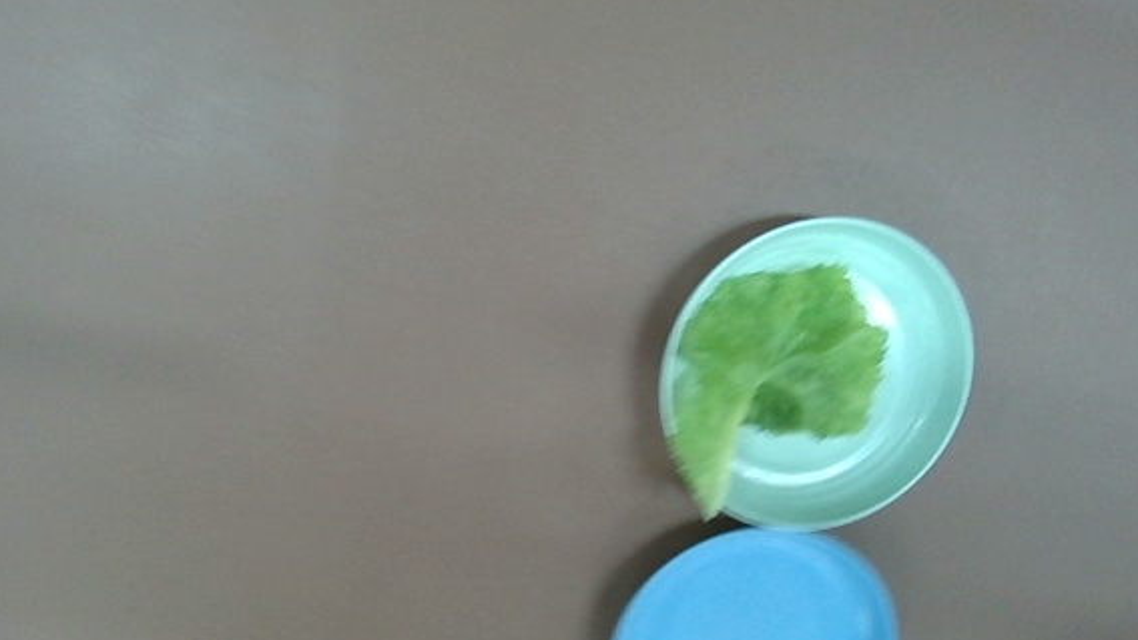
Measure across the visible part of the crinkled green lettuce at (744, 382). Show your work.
Real size ~ 13.7 cm
Edge pixels: (675, 423), (864, 313)
Size in the image = sqrt((864 - 675)**2 + (423 - 313)**2) = 219 px
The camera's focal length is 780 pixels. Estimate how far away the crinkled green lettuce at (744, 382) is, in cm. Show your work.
Distance from the camera = focal length * real size / size in the image = 780 * 13.7 / 219 = 48.8 cm
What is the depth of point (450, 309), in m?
0.483
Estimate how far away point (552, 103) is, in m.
0.458
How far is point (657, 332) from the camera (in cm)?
49.7
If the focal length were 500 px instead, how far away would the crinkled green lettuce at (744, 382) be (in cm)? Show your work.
Distance from the camera = focal length * real size / size in the image = 500 * 13.7 / 219 = 31.3 cm
